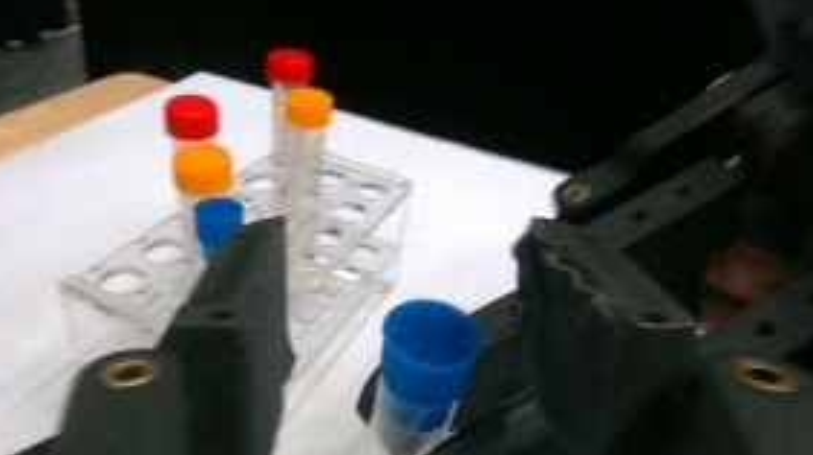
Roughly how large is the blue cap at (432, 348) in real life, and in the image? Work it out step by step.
Physical size ≈ 1.8 cm
Endpoints: (429, 407), (435, 304)
Size in the image = √((435 − 429)² + (407 − 304)²) = 103 px
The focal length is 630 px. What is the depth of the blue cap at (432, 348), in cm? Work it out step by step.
Distance from the camera = focal length × physical size / size in the image = 630 × 1.8 / 103 = 11.0 cm
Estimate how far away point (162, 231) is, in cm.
27.0
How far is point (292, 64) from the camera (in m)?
0.30
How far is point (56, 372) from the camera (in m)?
0.29
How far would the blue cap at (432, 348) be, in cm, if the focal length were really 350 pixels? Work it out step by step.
Distance from the camera = focal length × physical size / size in the image = 350 × 1.8 / 103 = 6.1 cm
